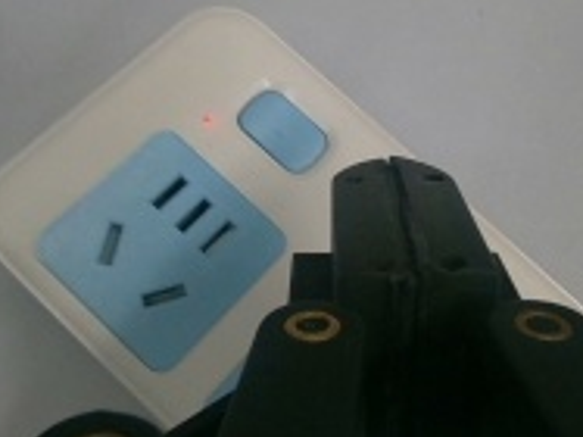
Work out whether the point at column 70, row 432 or the point at column 288, row 142 is the more distant one.
The point at column 288, row 142.
Work out whether the point at column 372, row 201 or the point at column 144, row 344 is the more distant one.
The point at column 144, row 344.
Work out whether the point at column 363, row 176 or the point at column 79, row 160 is the more distant one.
The point at column 79, row 160.
